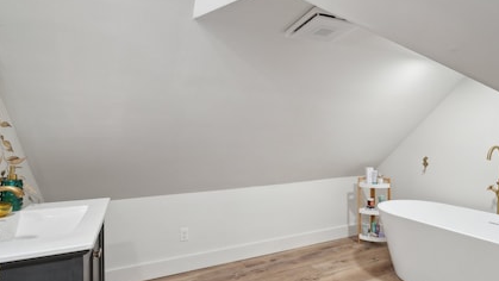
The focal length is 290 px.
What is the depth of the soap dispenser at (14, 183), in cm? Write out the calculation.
Opposite edges: (14, 165), (12, 211)
True span ≈ 24.5 cm
Span in pixels = sqrt((14 - 12)^2 + (211 - 165)^2) = 46 px
Depth = focal length * true span / span in pixels = 290 * 24.5 / 46 = 154.5 cm
